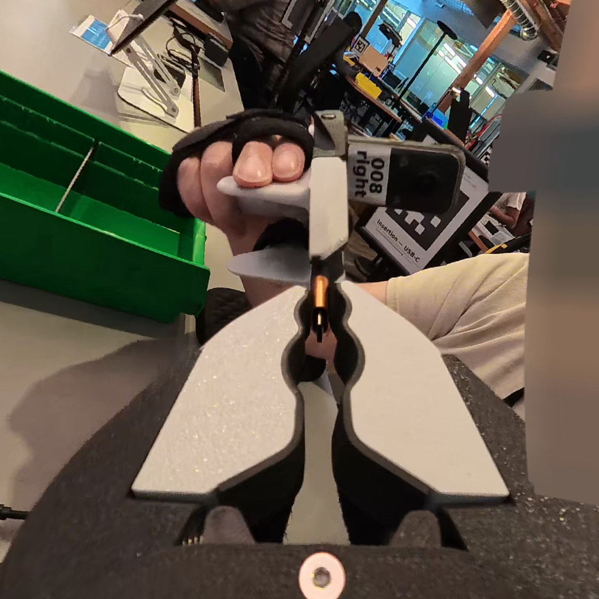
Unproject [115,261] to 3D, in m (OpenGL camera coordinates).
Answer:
(-0.169, 0.034, -0.369)

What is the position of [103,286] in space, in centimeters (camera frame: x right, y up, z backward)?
(-19.1, 1.2, -39.2)

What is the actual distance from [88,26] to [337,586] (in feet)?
4.44

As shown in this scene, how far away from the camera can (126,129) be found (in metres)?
0.79

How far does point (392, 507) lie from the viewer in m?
0.07

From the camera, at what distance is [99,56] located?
3.149ft

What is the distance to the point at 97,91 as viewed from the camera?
825mm

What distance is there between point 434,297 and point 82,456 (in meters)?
0.42

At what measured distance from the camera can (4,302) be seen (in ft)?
1.20

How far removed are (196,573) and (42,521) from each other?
29mm

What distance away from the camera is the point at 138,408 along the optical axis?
0.263ft

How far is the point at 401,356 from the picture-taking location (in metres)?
0.09

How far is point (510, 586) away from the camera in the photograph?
45 millimetres

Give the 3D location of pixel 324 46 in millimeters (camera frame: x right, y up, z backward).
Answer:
(153, 1344, -2055)

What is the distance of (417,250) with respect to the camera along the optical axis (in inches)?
35.30

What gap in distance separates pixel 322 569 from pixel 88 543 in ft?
0.12

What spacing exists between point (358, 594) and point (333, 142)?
0.17 meters

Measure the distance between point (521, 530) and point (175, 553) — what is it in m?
0.05
